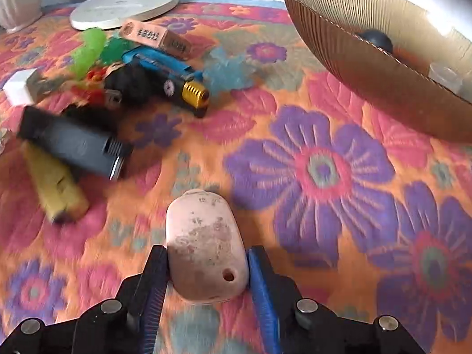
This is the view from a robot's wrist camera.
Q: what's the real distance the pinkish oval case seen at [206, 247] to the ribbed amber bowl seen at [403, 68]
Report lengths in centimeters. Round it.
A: About 14 centimetres
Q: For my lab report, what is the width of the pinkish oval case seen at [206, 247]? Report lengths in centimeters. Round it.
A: About 3 centimetres
